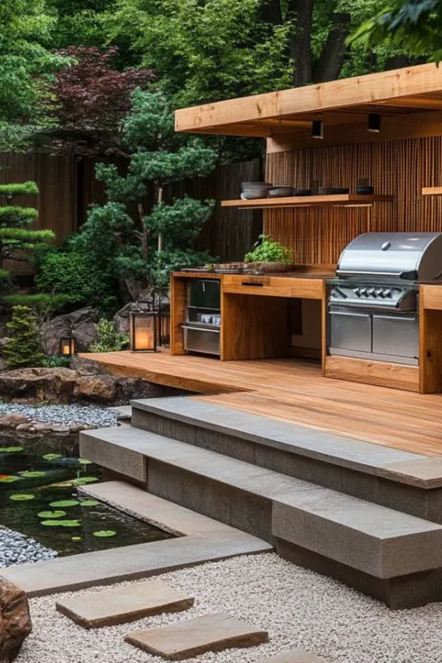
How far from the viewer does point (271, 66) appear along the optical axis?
13.2 m

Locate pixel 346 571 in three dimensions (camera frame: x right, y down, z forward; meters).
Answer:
(0.60, 1.14, 4.92)

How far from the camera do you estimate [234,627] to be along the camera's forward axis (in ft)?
13.7

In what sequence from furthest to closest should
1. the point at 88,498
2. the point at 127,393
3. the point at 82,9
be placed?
the point at 82,9 → the point at 127,393 → the point at 88,498

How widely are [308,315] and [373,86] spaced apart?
113 inches

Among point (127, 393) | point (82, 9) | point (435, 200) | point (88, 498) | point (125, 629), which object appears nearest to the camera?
point (125, 629)

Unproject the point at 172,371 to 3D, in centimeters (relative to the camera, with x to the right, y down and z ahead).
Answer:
(-43, 35, 912)

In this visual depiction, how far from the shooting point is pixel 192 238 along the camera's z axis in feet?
42.9

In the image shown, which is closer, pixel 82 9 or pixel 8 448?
pixel 8 448

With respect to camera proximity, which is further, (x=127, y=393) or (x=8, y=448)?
(x=127, y=393)

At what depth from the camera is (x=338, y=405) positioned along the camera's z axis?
7.20m

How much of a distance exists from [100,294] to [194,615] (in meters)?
10.1

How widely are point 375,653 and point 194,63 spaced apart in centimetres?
1009

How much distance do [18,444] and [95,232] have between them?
15.5 ft

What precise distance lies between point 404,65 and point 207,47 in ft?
11.0

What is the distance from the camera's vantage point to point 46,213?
52.3 ft

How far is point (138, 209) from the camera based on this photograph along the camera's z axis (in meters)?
14.3

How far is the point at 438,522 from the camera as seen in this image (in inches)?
193

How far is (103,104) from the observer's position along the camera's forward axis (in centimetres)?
1393

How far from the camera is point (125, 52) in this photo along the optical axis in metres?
17.3

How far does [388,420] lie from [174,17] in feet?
28.4

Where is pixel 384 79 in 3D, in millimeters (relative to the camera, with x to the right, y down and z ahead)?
(1262, -1944, 7894)
